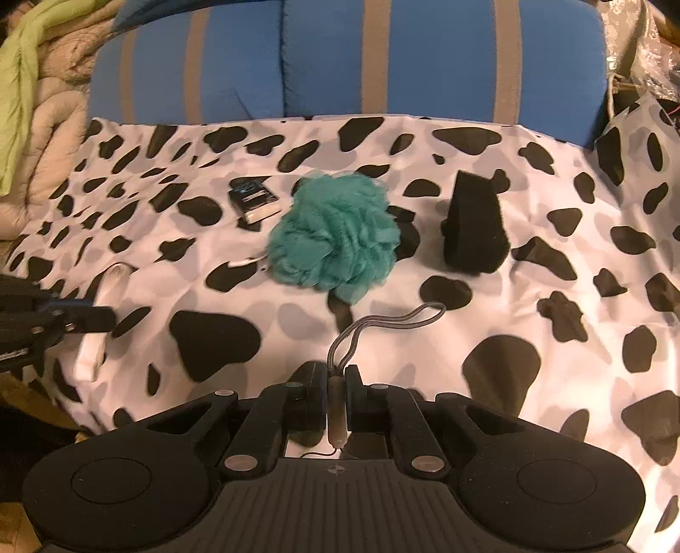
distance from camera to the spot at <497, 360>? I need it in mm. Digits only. 229
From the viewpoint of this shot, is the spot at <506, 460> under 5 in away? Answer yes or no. Yes
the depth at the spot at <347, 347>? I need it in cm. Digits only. 26.7
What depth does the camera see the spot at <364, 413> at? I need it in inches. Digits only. 3.5
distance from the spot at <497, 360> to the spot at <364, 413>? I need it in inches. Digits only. 7.3
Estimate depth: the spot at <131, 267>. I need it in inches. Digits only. 14.1
